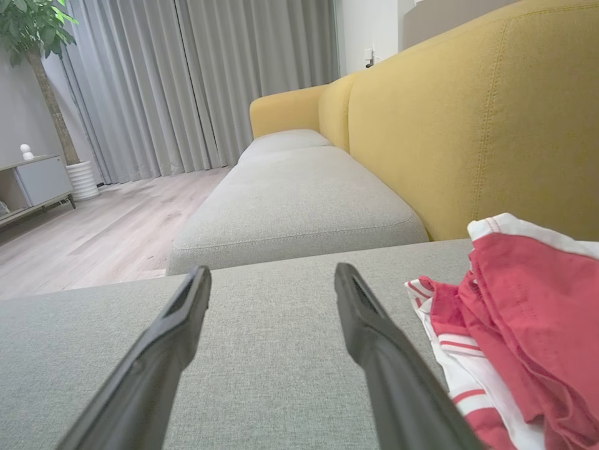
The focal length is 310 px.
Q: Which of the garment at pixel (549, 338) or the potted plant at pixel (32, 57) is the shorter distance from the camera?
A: The garment
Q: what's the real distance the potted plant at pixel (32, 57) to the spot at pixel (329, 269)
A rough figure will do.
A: 356 cm
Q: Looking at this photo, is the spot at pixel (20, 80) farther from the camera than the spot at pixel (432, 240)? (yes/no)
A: Yes
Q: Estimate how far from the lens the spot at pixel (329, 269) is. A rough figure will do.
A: 39 cm
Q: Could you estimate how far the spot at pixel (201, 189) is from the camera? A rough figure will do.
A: 267 cm
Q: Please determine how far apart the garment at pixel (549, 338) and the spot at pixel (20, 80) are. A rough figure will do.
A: 383 cm
